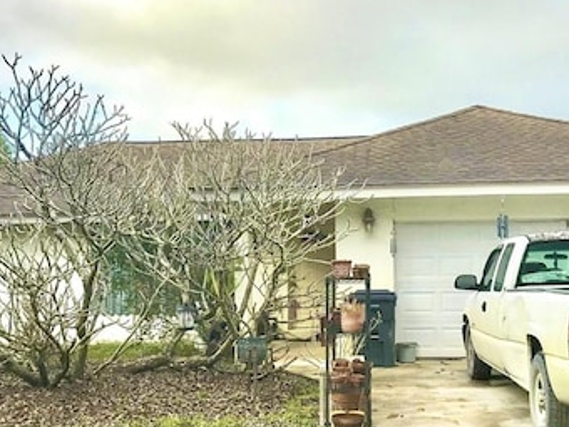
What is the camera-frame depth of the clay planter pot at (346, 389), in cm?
581.2
